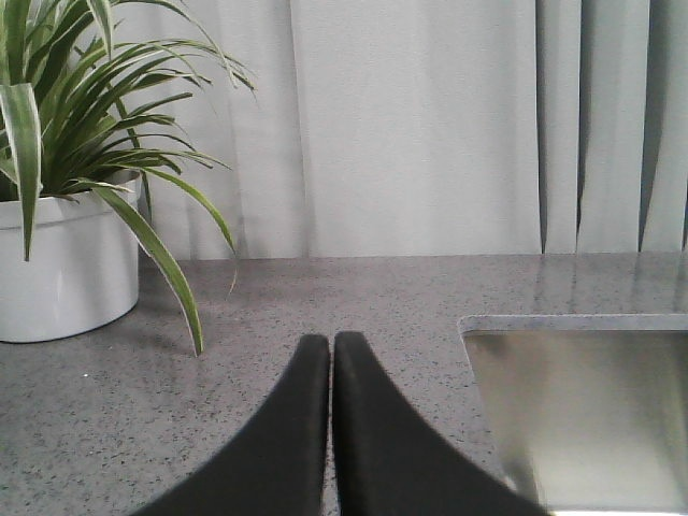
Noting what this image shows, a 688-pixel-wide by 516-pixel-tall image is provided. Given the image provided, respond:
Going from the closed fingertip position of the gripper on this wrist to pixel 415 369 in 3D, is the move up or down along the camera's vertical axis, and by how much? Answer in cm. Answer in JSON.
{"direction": "down", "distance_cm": 7.1}

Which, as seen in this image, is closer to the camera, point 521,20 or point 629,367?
point 629,367

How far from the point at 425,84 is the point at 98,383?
0.454m

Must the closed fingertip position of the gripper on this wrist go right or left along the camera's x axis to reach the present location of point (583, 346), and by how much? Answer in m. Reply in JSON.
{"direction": "right", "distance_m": 0.226}

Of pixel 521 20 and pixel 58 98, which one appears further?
pixel 521 20

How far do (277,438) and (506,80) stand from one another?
1.960 feet

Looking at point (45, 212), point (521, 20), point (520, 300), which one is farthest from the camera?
point (521, 20)

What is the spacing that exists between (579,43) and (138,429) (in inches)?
22.53

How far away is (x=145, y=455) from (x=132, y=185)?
283mm

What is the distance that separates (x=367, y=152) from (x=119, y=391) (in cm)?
38.1

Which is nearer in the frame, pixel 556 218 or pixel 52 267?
pixel 52 267

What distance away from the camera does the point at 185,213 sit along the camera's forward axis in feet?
2.241

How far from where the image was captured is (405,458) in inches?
2.76

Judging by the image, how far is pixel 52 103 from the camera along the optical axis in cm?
47.6

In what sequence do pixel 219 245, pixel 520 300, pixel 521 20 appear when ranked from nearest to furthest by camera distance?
pixel 520 300 < pixel 521 20 < pixel 219 245

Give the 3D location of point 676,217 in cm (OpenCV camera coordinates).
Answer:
(40.0, -2.3, 61.8)

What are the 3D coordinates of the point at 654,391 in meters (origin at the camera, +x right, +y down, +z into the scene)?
(0.288, 0.138, 0.477)

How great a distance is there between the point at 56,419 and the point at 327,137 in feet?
1.335

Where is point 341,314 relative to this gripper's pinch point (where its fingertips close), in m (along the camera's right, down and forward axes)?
(0.009, 0.044, 0.387)

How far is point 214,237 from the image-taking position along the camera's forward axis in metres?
0.686

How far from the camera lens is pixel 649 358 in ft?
1.566

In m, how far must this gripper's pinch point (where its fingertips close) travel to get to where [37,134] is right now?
0.322

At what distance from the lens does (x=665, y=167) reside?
0.600 meters

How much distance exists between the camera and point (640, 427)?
0.455 metres

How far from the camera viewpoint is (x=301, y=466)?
6.8 centimetres

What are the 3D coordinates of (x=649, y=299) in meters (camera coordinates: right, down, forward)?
(0.303, 0.059, 0.508)

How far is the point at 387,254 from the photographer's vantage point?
0.670m
